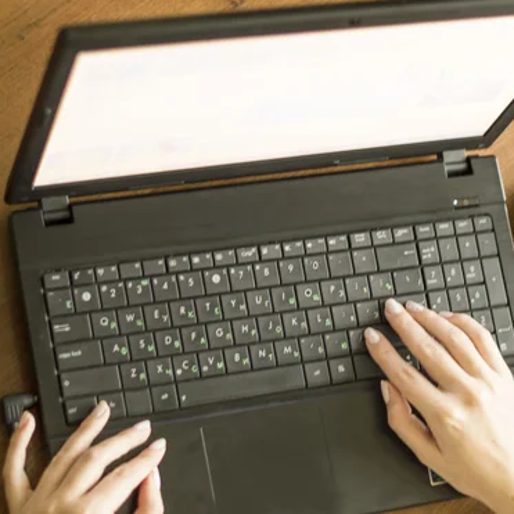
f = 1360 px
[request] Measure the laptop keyboard at (259,315) to the shift key at (89,381), straight line.
(A) 2.4 inches
(B) 1.2 inches
(C) 5.1 inches
(D) 0.6 inches
[reply] (C) 5.1 inches
[request] Let me know the length of the shift key at (89,381).
(A) 1.7 inches
(B) 0.6 inches
(C) 0.8 inches
(D) 1.2 inches
[reply] (A) 1.7 inches
[request] Find the bigger object: the laptop keyboard or the spacebar key at (241,385).
(A) the spacebar key
(B) the laptop keyboard
[reply] (B) the laptop keyboard
